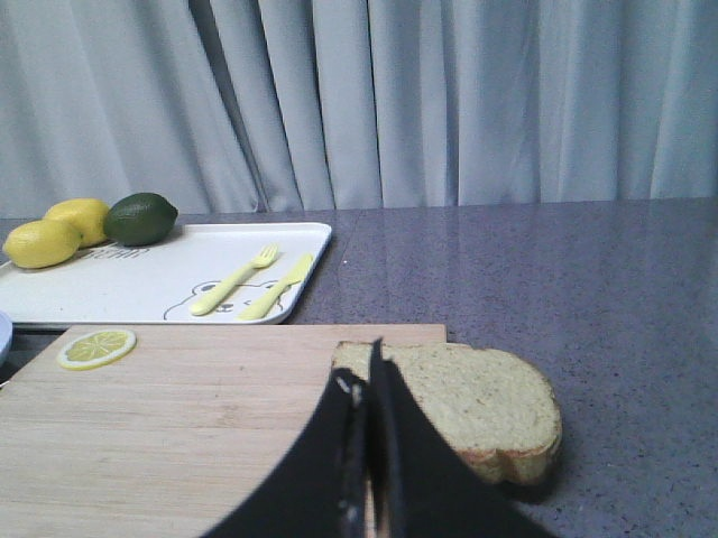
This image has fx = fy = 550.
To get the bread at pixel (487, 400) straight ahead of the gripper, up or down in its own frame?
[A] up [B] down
[B]
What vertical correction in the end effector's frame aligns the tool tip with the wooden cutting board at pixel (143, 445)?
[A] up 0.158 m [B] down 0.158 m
[B]
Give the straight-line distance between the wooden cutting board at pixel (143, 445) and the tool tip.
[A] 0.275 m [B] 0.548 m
[A]
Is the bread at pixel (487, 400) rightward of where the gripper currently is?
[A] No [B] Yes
[B]
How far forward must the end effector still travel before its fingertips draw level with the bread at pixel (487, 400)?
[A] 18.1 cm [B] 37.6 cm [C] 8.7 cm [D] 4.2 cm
[A]
